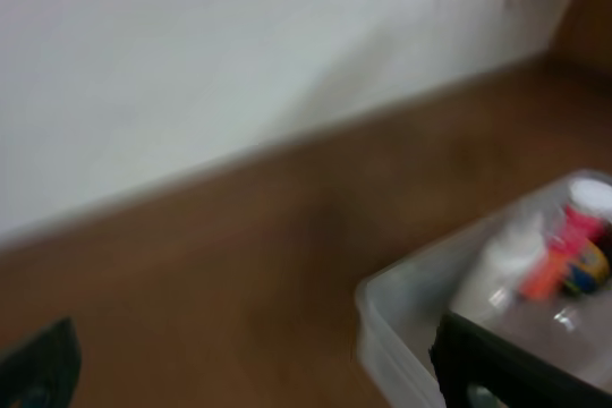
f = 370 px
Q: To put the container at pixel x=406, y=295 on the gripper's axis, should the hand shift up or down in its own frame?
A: down
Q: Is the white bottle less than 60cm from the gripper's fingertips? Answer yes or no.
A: yes
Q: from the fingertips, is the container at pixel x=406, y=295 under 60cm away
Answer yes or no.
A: yes
